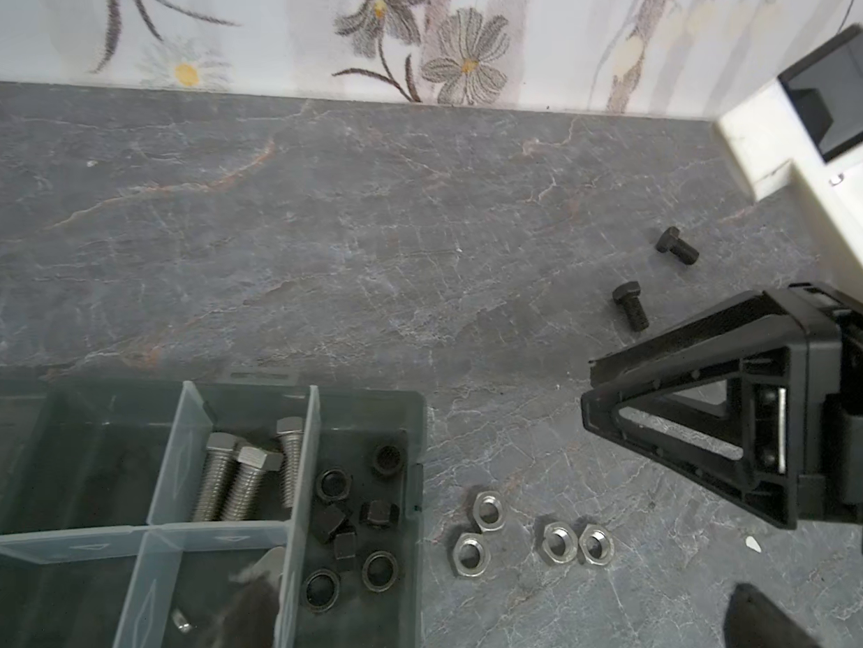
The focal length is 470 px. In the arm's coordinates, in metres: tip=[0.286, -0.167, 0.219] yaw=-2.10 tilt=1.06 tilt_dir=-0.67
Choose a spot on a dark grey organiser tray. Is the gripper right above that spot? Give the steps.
Dark grey organiser tray: at (411, 474)
Spot straight below the gripper: (411, 639)
Offset right in the picture ≈ -0.008 m
Offset up in the picture ≈ 0.075 m
Picture right, in the arm's axes = (cos(yaw), sin(yaw)) = (cos(-2.10), sin(-2.10)) = (-0.505, -0.863)
Picture up, in the arm's axes = (-sin(yaw), cos(yaw)) = (0.863, -0.505)
Move = offset right × picture right + offset up × picture up = -0.008 × (-0.505, -0.863) + 0.075 × (0.863, -0.505) = (0.069, -0.031) m
Goal = tip + move = (0.286, -0.167) + (0.069, -0.031) = (0.355, -0.198) m
Distance to move = √(0.069² + (-0.031)²) = 0.076 m
Lined up (within 0.02 m)? 0.076 ≥ 0.02, so no
